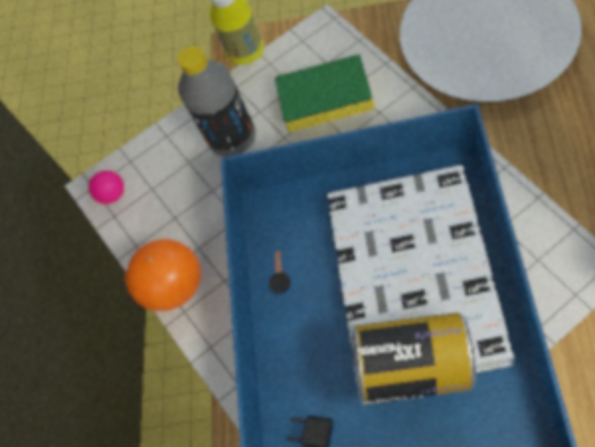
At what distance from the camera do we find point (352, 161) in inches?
37.26

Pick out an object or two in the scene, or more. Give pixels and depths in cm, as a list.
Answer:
- can [414, 357]: 72.7 cm
- plug [315, 432]: 80.7 cm
- bottle [234, 24]: 100.7 cm

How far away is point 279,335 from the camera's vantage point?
2.896ft

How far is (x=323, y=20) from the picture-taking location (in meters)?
1.08

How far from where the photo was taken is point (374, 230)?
0.88 m

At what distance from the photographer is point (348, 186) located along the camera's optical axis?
3.115 feet

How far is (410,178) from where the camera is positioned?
903mm

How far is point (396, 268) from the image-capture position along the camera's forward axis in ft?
2.81

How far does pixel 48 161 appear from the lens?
1371 mm

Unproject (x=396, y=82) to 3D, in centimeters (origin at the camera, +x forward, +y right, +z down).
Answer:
(101.0, 12.8, -18.2)
